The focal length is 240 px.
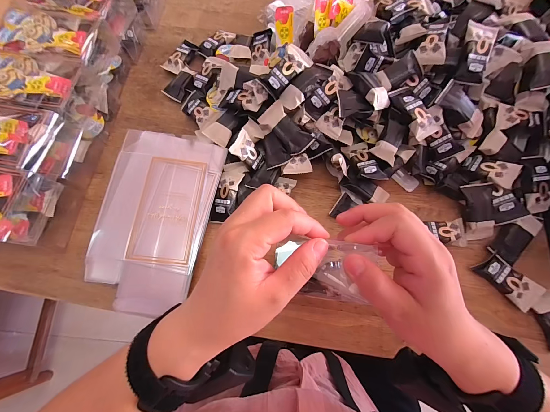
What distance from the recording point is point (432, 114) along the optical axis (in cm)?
32.8

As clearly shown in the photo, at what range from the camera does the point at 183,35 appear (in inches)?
18.26

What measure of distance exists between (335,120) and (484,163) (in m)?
0.21

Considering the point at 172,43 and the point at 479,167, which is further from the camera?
the point at 172,43

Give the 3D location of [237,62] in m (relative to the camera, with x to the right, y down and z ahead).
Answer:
(-0.066, -0.251, 0.426)

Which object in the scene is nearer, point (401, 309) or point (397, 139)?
point (401, 309)

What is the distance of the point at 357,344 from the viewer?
0.30m

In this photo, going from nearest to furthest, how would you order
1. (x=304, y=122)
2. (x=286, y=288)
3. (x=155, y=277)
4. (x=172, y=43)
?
(x=286, y=288)
(x=155, y=277)
(x=304, y=122)
(x=172, y=43)

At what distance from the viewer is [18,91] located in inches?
12.59

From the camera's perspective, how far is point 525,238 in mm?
322

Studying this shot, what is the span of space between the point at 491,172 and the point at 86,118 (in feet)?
1.93

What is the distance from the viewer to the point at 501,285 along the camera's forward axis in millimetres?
307

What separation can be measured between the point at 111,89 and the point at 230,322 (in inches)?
17.90

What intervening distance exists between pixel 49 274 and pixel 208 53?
0.42m

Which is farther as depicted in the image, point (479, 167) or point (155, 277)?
point (479, 167)

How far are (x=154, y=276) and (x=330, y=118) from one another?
0.31 m

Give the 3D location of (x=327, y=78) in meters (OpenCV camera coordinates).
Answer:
(0.071, -0.171, 0.326)

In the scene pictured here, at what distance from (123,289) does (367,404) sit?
0.40m

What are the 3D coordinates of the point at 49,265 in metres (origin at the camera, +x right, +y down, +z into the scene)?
(-0.309, 0.081, 0.333)

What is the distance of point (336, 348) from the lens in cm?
30.5

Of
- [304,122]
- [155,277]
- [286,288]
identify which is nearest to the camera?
[286,288]

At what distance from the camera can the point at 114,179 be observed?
329 mm

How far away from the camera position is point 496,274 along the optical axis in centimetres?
31.0
